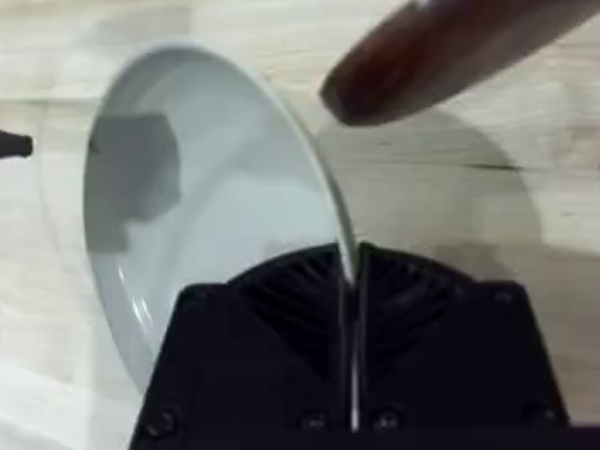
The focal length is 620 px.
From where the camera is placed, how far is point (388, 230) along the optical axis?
36.0 cm

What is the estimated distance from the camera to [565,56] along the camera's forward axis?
31.1 centimetres

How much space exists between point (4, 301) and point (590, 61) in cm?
50.5

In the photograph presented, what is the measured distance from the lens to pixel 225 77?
0.702ft

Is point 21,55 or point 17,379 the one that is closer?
point 17,379

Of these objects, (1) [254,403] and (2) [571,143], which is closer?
(1) [254,403]

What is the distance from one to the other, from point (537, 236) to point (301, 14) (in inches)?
8.49

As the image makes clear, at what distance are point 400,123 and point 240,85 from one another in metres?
0.17

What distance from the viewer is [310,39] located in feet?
1.33

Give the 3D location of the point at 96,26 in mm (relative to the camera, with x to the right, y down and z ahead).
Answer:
(-173, -170, 536)

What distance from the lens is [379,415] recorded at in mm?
115

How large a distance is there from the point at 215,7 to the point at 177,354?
1.220 feet

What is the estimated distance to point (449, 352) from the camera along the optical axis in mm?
129

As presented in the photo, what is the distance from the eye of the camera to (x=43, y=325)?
1.746 ft

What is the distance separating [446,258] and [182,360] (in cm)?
22.6

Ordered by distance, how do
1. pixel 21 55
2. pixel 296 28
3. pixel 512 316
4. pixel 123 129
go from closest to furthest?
pixel 512 316 → pixel 123 129 → pixel 296 28 → pixel 21 55

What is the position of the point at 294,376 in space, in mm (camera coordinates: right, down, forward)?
(-1, 31, 129)

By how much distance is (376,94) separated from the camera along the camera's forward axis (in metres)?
0.12

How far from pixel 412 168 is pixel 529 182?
6.8cm

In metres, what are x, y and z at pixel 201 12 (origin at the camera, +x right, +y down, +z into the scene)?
(-0.073, -0.160, 0.466)

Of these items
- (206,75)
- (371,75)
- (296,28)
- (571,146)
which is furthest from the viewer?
(296,28)

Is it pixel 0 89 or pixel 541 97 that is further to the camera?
pixel 0 89

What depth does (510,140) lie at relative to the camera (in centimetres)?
32.3
